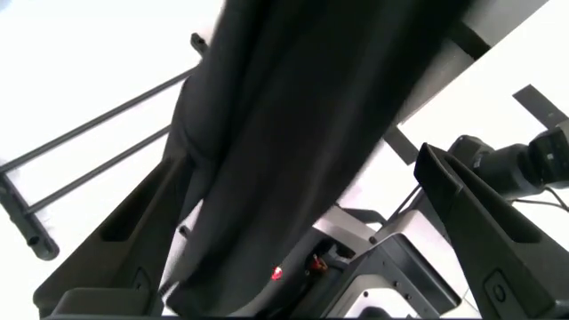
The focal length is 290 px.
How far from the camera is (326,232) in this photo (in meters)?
0.666

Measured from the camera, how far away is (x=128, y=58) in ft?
3.292

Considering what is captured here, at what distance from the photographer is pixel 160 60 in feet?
3.389

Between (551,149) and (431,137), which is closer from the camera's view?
(551,149)

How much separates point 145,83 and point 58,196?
43.8 cm

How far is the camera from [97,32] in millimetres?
1002

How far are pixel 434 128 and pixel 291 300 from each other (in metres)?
0.701

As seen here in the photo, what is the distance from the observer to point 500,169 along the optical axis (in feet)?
1.487

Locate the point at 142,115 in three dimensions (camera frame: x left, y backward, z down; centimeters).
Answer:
(45.3, -94.6, -15.2)

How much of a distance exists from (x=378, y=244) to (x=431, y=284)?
0.095 m

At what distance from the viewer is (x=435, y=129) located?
93.5 cm

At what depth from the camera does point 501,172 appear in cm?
45.0

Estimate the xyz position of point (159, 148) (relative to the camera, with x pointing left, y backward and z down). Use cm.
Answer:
(38.3, -91.1, -4.0)

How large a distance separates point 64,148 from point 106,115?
15.3 centimetres

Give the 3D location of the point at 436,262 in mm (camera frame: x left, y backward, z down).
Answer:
(-230, -430, 151)

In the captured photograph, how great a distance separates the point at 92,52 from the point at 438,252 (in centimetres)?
114.8

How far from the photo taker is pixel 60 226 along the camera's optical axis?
77.2 centimetres

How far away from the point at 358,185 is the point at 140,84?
2.724 ft

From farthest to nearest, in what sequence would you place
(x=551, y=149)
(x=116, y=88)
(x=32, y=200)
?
(x=116, y=88), (x=32, y=200), (x=551, y=149)

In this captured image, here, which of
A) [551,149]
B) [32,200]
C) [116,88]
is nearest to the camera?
[551,149]

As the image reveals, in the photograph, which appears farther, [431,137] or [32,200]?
[431,137]

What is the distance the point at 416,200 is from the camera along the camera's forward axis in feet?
1.525
